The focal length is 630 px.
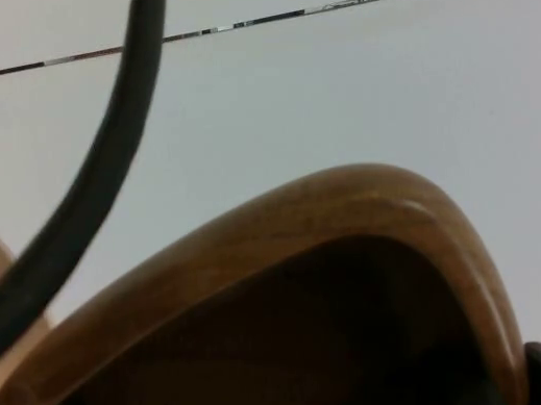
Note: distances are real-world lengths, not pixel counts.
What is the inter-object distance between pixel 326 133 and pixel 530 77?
11.2 centimetres

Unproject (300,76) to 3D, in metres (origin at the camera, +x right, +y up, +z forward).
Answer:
(0.017, 0.073, 0.373)

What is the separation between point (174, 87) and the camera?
0.390 m

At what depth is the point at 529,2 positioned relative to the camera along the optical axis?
0.335 m

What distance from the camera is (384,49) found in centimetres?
35.9

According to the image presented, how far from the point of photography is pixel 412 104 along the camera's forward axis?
0.365 m

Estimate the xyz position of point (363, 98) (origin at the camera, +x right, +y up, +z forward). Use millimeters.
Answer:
(53, 60, 370)

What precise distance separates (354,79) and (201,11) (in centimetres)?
9.7

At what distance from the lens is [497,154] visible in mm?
360

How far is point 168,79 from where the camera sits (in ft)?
1.273

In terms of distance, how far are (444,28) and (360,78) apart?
5.1 centimetres

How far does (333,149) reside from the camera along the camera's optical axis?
1.262ft

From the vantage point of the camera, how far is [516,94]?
13.73 inches

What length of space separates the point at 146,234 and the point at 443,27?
22.2 centimetres

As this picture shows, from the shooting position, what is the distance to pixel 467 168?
0.367m

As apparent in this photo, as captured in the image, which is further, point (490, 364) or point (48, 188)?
point (48, 188)

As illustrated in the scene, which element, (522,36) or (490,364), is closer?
(490,364)

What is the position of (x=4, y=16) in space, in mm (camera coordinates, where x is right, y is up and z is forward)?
(-160, 113, 384)

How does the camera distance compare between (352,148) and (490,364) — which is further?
(352,148)

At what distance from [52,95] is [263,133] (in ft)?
0.441

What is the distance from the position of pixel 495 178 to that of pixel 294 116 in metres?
0.119
